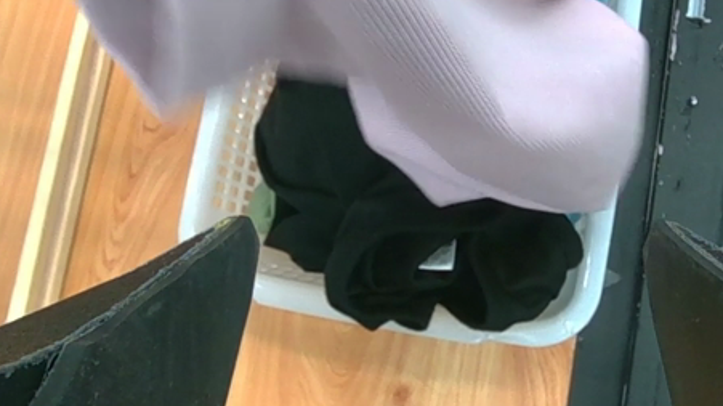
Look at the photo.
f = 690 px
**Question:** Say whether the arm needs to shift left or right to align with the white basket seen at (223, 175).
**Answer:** Left

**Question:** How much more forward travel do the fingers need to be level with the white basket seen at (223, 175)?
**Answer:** 19.9 cm

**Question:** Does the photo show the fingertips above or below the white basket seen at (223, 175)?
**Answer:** Below

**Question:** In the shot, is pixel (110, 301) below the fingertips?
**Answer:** Yes

